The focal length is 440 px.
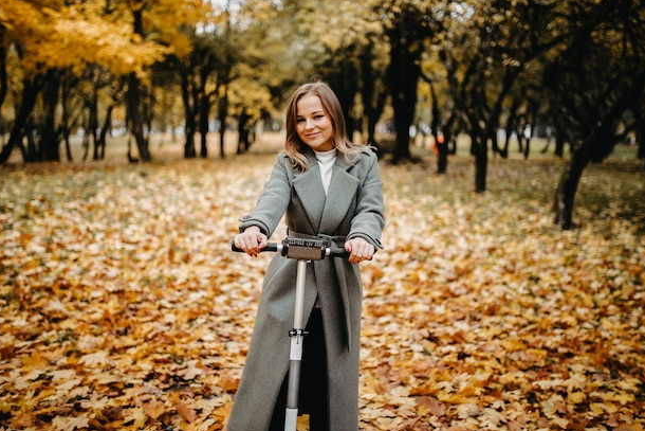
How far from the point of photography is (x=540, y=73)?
1690 centimetres

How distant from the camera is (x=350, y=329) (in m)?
2.34

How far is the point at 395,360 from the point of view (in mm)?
4140

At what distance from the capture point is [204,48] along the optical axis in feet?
62.6

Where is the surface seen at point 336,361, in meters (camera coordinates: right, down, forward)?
(0.08, 0.78, 2.35)

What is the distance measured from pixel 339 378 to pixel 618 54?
12186 millimetres

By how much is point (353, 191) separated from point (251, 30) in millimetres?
19959

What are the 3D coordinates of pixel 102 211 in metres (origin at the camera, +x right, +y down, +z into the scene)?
(-4.14, -0.08, 8.25)

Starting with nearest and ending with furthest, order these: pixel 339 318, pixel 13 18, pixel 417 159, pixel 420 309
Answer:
pixel 339 318 → pixel 420 309 → pixel 13 18 → pixel 417 159

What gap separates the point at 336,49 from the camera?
1897 cm

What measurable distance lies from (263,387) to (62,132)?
25.3 m

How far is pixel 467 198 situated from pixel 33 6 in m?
11.8

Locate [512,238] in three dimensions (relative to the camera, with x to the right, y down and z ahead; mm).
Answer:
(3471, 426, 8013)

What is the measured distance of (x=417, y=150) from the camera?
28474 mm

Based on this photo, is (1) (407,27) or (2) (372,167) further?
(1) (407,27)

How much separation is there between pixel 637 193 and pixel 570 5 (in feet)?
20.8

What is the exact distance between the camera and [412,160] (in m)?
19.4

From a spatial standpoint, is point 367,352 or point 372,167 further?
point 367,352

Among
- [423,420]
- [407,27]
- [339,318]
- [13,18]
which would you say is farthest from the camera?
[407,27]

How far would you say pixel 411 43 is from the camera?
1612cm

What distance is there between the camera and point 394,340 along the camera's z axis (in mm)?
4543

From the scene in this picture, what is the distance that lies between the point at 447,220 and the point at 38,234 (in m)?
7.44

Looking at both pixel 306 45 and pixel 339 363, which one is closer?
pixel 339 363
